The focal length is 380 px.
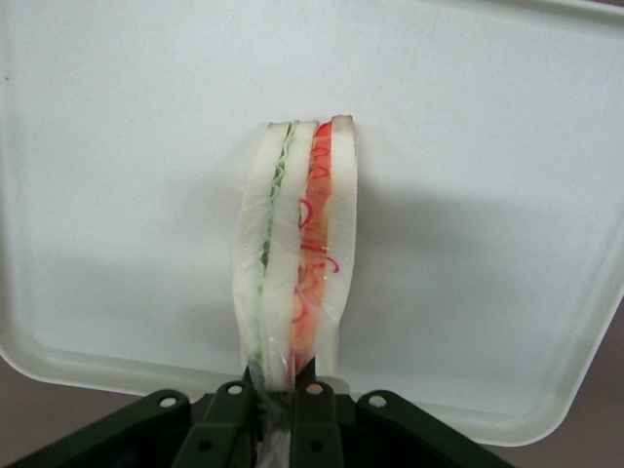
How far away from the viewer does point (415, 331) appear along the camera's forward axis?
0.24 m

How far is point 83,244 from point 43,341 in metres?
0.08

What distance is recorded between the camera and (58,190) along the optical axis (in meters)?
0.22

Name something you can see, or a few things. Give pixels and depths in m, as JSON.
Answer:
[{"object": "tray", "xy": [117, 195], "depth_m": 0.220}]

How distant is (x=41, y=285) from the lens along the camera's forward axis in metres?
0.24

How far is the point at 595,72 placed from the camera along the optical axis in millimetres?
195

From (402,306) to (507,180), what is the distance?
9.7cm

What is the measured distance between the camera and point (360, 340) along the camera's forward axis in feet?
0.81

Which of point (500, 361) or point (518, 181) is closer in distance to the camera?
point (518, 181)

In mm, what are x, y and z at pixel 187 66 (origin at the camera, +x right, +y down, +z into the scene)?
(-67, -91, 197)

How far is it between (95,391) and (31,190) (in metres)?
0.14

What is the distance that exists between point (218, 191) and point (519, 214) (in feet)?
0.57

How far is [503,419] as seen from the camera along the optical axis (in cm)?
26.4

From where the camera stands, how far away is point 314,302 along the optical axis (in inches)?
5.80

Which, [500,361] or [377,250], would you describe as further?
[500,361]

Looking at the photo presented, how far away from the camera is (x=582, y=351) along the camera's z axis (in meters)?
0.24

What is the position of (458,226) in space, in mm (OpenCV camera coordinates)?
(85, -7, 222)

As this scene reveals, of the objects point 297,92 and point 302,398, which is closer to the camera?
point 302,398
